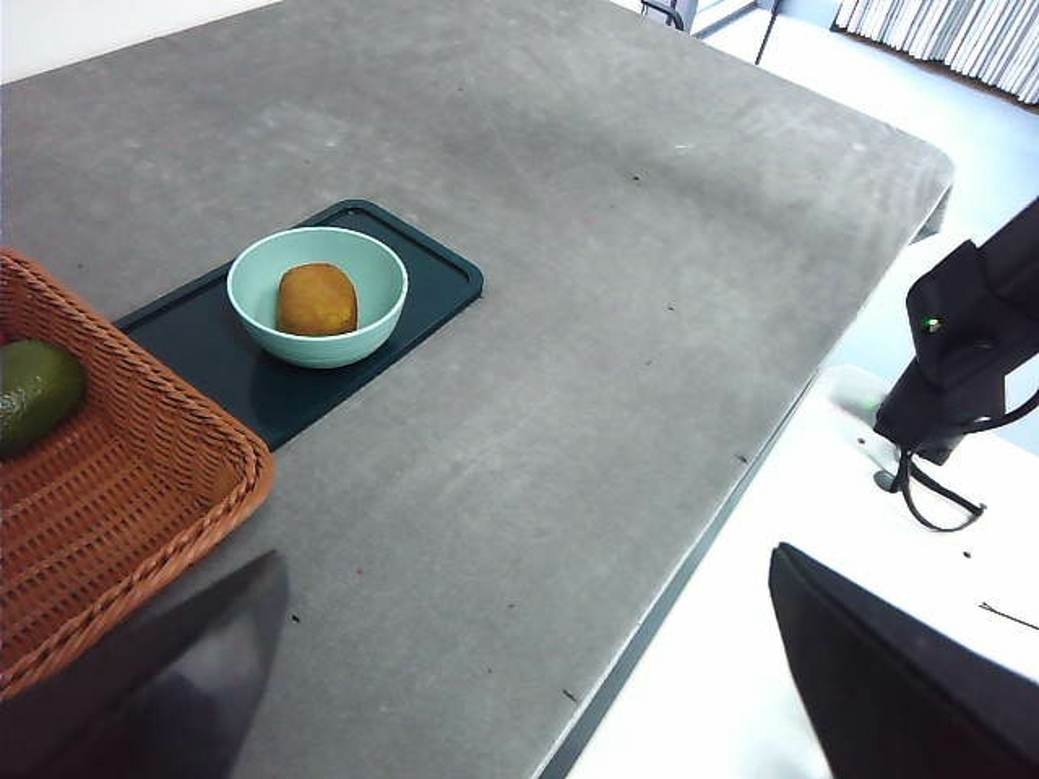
<question>Where along the depth axis is the desk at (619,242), counting from the camera? I need it in m.</question>
<answer>About 0.69 m</answer>
<question>How wide should I open the fingers to get around the bowl? I need it in m.</question>
<answer>About 0.12 m</answer>
<question>What's the camera depth reading for the dark plate? I need it in m.</question>
<answer>About 0.63 m</answer>
<question>What's the length of the vector from the basket at (146,473) to the bowl at (260,292)? I need it in m.</question>
<answer>About 0.15 m</answer>
<question>I want the one farther from the camera, the basket or the bowl.</question>
<answer>The bowl</answer>
